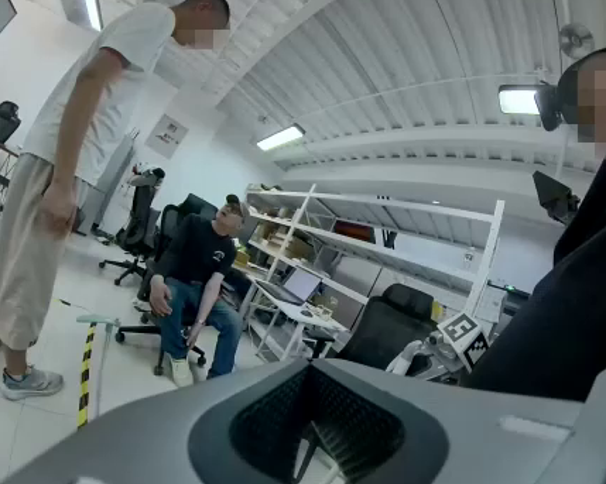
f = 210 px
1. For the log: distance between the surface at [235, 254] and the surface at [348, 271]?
I get 2.79 metres.
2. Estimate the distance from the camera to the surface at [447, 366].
That's 0.28 metres.
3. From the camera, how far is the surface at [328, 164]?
Roughly 3.74 metres from the viewpoint.
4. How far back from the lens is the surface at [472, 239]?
About 1.54 metres.
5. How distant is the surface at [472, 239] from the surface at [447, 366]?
About 1.75 metres, straight-line.
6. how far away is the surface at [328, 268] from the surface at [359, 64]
~3.21 metres
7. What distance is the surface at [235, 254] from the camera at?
1.45 metres.
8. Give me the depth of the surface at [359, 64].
It's 1.70 metres away.
